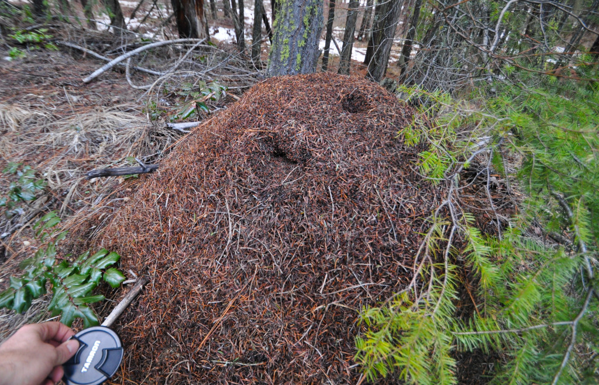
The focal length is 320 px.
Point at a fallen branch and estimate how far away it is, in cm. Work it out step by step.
Pixel: (134, 53)
Edges: (83, 79), (204, 39)
Span in pixels = sqrt((204 - 83)**2 + (79 - 39)**2) = 127 px
Physical span ~ 94.1 cm
Distance = focal length * physical span / span in pixels = 320 * 94.1 / 127 = 237.1 cm
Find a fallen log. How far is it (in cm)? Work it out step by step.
Pixel: (121, 171)
Edges: (85, 174), (157, 167)
Span in pixels = sqrt((157 - 85)**2 + (174 - 167)**2) = 72 px
Physical span ~ 33.3 cm
Distance = focal length * physical span / span in pixels = 320 * 33.3 / 72 = 148.0 cm
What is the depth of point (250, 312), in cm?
108.0
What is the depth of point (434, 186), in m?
1.15
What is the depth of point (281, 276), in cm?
110.2
